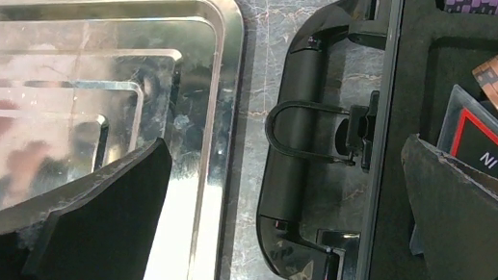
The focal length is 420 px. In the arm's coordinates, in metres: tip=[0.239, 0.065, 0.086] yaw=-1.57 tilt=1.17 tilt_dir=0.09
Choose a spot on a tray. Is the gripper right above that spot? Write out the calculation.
Tray: pixel (43, 80)
Spot straight below the gripper: (313, 168)
Offset right in the picture ≈ -0.186 m
Offset up in the picture ≈ 0.065 m
Picture right, in the arm's axes = (cos(yaw), sin(yaw)) = (cos(-1.57), sin(-1.57)) = (0.001, -1.000)
Picture up, in the arm's axes = (-sin(yaw), cos(yaw)) = (1.000, 0.001)
Move = offset right × picture right + offset up × picture up = -0.186 × (0.001, -1.000) + 0.065 × (1.000, 0.001) = (0.065, 0.186) m
Target = tip + move = (0.239, 0.065) + (0.065, 0.186) = (0.304, 0.251) m
Distance to move = √(0.065² + 0.186²) = 0.197 m
Lined up (within 0.02 m)? 0.197 ≥ 0.02, so no
